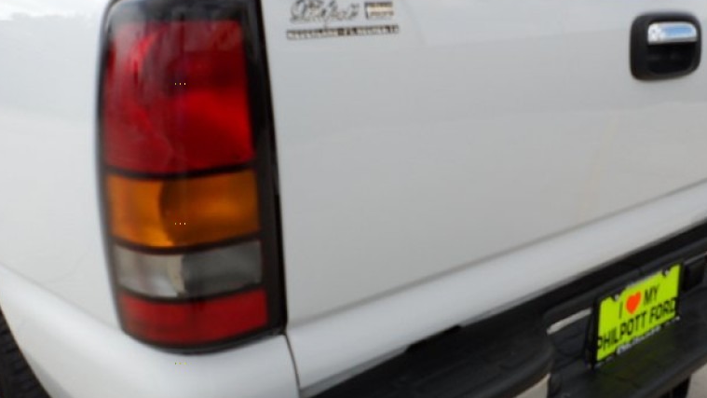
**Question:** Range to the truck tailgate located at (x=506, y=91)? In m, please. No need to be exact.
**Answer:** 2.14 metres

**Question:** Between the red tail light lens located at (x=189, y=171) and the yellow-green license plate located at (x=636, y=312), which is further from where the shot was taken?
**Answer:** the yellow-green license plate

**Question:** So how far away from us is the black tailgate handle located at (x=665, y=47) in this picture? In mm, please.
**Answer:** 2428 millimetres

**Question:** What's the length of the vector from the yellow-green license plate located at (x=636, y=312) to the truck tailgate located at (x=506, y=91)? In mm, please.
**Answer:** 649 millimetres

